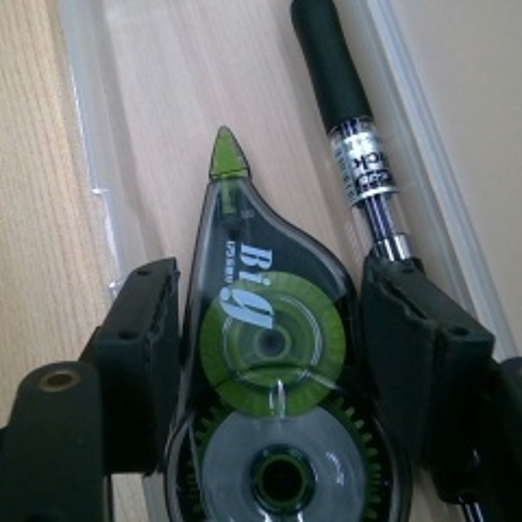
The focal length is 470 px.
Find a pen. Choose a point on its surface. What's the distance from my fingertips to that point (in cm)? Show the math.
Where the fingertips would meet: pixel (266, 297), depth: about 11.2 cm
Pen: pixel (353, 135), depth: about 11.2 cm
Ahead = object depth - fingertip depth = 11.2 - 11.2 = 0.0 cm
Right of the fingertips: about 2.1 cm
Down from the fingertips: about -3.8 cm
Distance = sqrt(ahead^2 + right^2 + down^2) = sqrt(0.0^2 + 2.1^2 + (-3.8)^2) = 4.3 cm
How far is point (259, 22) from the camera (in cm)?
13.1
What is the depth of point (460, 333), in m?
0.07
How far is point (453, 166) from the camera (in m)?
0.12
